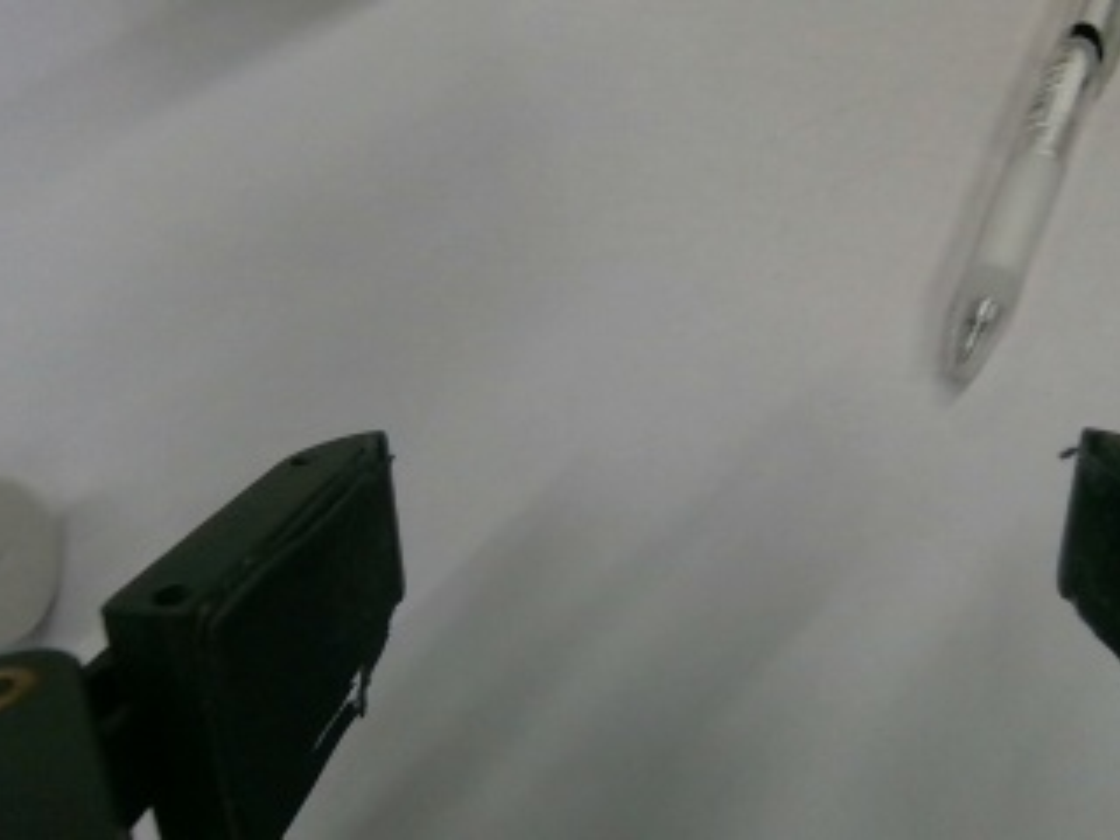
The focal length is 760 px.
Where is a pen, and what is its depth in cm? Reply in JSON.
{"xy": [1086, 54], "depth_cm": 16.8}
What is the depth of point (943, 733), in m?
0.124
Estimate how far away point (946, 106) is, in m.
0.172
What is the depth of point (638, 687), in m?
0.123
